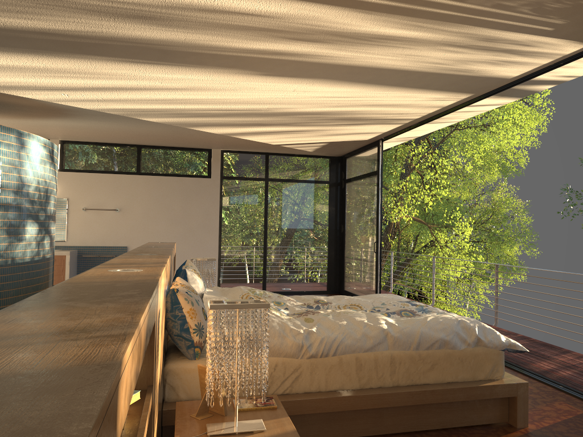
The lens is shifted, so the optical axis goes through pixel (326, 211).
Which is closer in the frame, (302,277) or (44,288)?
(44,288)

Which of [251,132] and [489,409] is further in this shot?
[251,132]

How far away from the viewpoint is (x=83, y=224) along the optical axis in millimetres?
7871

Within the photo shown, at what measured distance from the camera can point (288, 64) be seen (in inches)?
117

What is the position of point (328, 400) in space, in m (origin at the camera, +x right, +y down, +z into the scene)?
(0.01, 1.01, 2.69)

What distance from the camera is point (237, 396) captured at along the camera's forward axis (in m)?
2.00

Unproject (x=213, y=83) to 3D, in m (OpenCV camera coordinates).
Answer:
(-0.72, -0.81, 3.19)

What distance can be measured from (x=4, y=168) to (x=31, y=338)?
252cm

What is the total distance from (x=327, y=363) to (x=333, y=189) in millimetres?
6452

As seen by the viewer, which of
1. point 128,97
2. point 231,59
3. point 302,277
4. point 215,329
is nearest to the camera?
point 215,329

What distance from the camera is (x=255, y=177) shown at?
8737 millimetres

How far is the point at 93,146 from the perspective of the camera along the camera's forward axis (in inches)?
316

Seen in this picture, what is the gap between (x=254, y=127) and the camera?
497 centimetres

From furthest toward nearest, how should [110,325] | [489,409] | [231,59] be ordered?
[489,409], [231,59], [110,325]

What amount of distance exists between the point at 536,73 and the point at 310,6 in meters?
2.66

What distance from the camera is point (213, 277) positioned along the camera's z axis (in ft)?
16.3

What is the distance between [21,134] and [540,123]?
14.5 m

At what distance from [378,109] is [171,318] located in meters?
3.04

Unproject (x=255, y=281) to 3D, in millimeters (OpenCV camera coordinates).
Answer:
(-1233, 1226, 8687)

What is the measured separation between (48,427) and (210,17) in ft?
6.50

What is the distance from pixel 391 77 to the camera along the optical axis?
366 cm

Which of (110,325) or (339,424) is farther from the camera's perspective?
(339,424)

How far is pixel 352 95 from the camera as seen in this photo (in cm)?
408
